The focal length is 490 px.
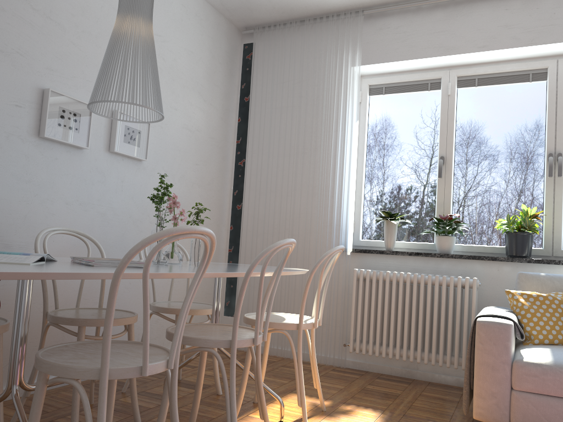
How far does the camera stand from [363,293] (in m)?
3.66

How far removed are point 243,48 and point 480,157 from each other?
2341 mm

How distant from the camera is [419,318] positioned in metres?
3.42

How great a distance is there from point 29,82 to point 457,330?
3.03m

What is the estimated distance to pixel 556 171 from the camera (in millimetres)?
3522

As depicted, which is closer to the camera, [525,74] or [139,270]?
[139,270]

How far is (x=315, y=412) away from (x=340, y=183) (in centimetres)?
186

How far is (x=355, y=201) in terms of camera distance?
13.7ft

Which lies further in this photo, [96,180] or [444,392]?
[444,392]

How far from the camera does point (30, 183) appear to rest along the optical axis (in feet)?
8.70

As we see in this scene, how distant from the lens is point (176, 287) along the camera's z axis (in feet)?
12.5

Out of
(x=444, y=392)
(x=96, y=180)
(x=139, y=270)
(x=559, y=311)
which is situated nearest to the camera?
(x=139, y=270)

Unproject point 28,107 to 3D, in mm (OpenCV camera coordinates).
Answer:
(-1364, -605, 2631)

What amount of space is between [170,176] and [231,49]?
1464 mm

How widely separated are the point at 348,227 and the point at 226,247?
3.94 feet

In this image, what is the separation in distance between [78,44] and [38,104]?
1.60 feet

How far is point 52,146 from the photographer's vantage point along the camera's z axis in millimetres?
2770

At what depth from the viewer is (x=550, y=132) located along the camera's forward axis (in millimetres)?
3561

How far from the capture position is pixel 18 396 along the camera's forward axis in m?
1.55

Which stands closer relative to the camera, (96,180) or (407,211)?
(96,180)

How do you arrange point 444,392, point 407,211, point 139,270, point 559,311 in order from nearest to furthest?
point 139,270 → point 559,311 → point 444,392 → point 407,211

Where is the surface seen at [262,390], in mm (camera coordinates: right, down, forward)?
(-83, 748, 2127)

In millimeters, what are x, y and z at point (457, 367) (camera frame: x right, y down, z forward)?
(1184, 997, 3287)
